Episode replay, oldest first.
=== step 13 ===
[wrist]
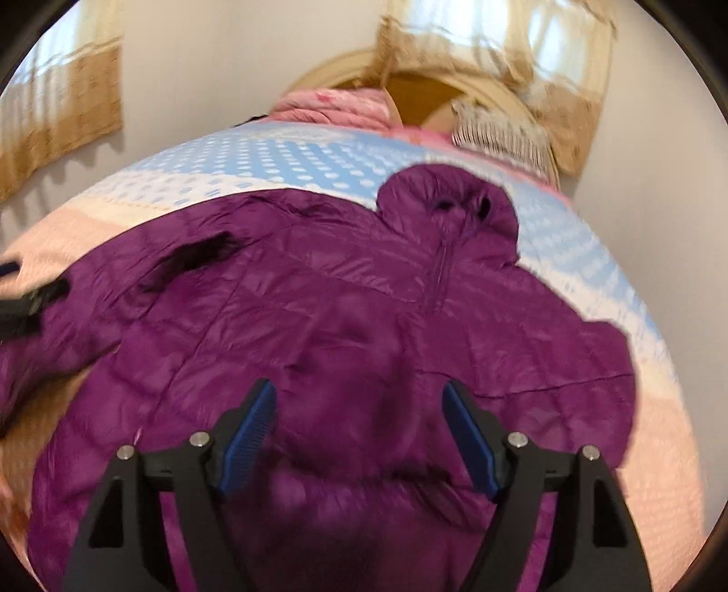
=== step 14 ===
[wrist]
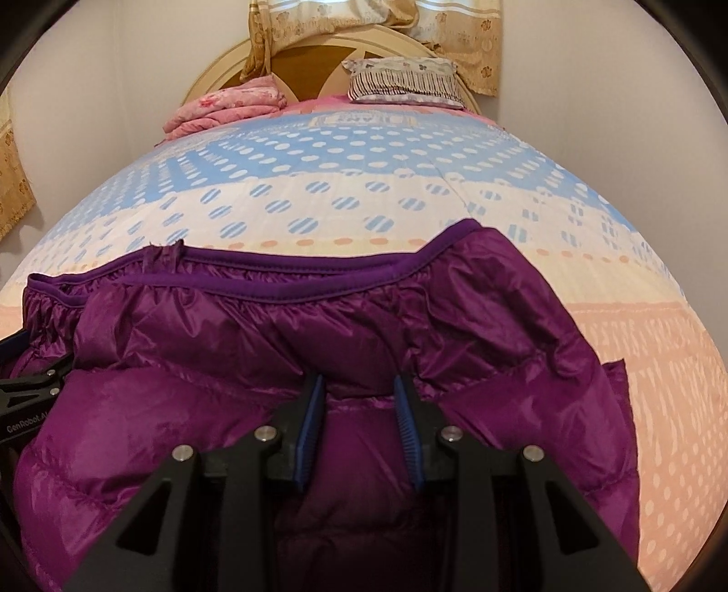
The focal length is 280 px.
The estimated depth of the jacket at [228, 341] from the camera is 109mm.
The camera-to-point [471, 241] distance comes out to 121mm.
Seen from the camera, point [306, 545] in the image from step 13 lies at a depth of 102mm.
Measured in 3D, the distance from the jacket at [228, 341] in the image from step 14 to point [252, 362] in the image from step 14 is 13mm.
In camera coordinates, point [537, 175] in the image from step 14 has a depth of 375mm.
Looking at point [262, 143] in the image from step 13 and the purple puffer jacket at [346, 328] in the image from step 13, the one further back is point [262, 143] in the image from step 13.
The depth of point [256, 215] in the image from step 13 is 298mm.
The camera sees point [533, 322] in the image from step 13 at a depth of 242mm.
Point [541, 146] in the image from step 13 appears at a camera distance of 1049mm.
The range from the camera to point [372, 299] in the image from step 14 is 114mm.
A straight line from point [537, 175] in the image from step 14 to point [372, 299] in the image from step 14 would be 472mm long.
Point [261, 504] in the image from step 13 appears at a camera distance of 113mm.
